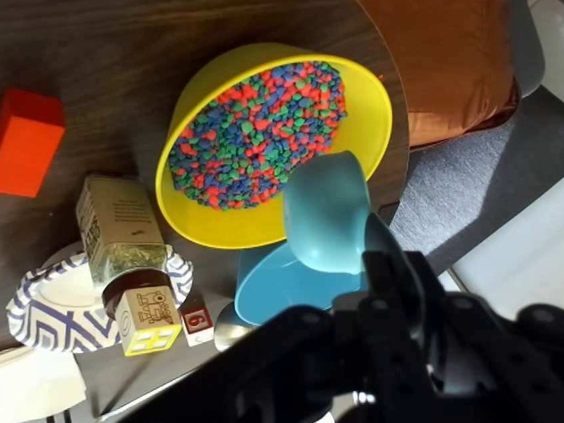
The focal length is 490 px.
What's the distance to the surface at (387,309) from the camera position? The surface at (387,309) has a depth from the camera of 12.3 cm.
Looking at this photo, what's the depth of the surface at (558,313)? The surface at (558,313) lies at roughly 11.6 cm from the camera.
What's the camera depth reading for the surface at (207,207)? The distance between the lens and the surface at (207,207) is 39.8 cm.
Work out how far the surface at (487,180) is from the camera's viewpoint. Seen from the camera, the surface at (487,180) lies at a depth of 151.8 cm.
